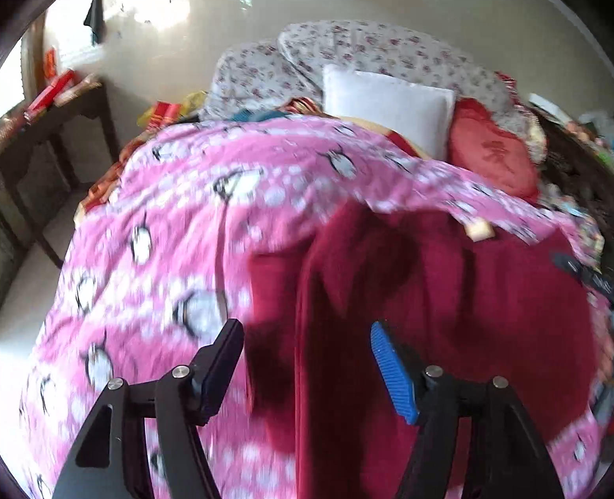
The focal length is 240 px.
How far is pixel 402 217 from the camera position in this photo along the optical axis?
209 mm

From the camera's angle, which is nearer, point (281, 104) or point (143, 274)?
point (143, 274)

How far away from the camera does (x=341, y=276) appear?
0.498ft

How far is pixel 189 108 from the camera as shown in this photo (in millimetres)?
955

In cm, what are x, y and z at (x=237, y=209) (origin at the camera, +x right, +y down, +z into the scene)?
(-6.2, -3.6, 21.1)

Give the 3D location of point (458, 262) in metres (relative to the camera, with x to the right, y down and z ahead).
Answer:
(0.123, 0.010, 0.170)

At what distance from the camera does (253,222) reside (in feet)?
0.665

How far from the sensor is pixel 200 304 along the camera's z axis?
17.9 cm

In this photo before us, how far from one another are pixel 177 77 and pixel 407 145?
115.3cm

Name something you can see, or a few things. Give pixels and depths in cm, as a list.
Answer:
- dark red garment (447,309): 15.3 cm
- pink penguin blanket (184,239): 19.8 cm

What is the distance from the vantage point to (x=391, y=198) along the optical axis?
0.284 m

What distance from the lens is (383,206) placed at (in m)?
0.263

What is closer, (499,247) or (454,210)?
(499,247)

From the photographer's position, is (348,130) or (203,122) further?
(203,122)

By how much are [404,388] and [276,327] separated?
96mm

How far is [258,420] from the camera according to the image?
0.146 meters

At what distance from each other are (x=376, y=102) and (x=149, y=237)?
0.628 m

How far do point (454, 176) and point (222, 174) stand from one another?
0.389m
